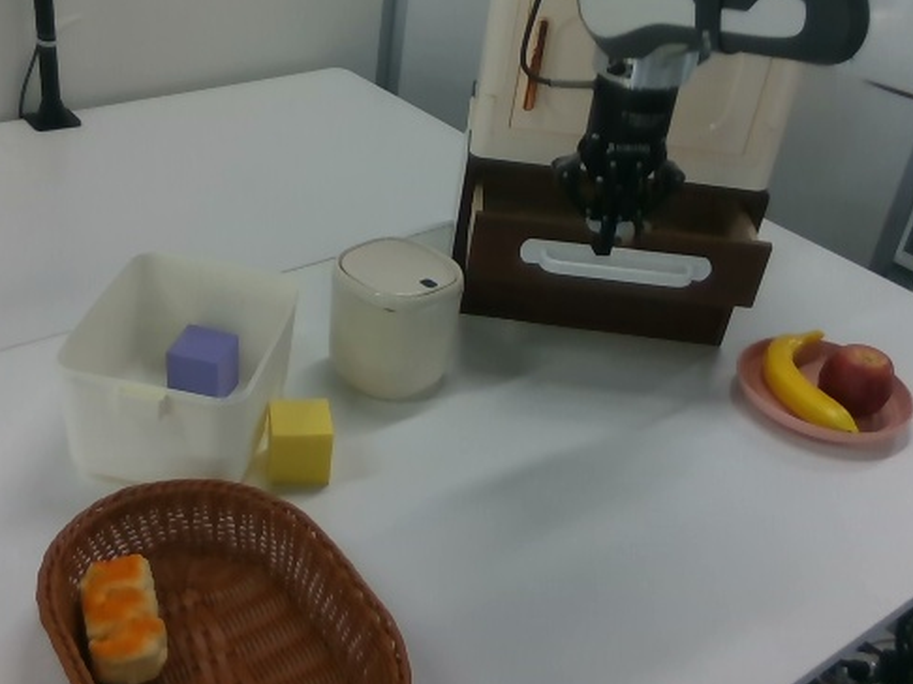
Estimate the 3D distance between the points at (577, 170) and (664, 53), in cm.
20.2
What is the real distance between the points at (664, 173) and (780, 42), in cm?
33.8
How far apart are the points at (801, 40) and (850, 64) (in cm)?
3.4
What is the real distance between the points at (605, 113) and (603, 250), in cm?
14.8
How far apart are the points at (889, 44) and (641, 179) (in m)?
0.373
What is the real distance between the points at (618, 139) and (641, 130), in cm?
2.1
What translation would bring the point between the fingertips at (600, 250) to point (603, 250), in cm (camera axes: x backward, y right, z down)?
1.2, 0.1, 0.1
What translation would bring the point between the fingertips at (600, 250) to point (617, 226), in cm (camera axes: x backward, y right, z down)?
2.1, 1.2, -2.2
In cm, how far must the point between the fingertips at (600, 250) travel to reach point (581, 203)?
6.6
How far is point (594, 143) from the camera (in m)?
1.061
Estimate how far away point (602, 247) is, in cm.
112.2
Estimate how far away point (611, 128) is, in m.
1.036
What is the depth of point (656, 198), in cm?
109.6
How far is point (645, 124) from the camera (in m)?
1.026
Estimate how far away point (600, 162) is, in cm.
107.1
